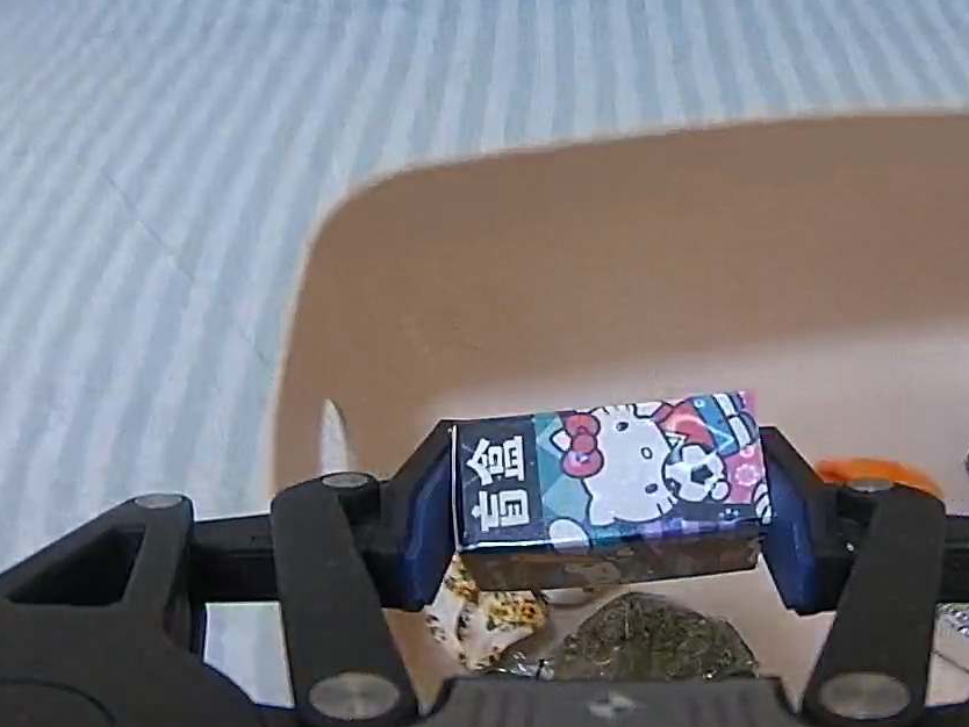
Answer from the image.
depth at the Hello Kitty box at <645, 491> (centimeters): 11.9
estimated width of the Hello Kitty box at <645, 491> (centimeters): 2.7
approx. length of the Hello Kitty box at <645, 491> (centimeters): 4.4
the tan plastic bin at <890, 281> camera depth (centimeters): 33.3
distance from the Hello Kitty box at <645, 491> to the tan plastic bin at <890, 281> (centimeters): 24.0
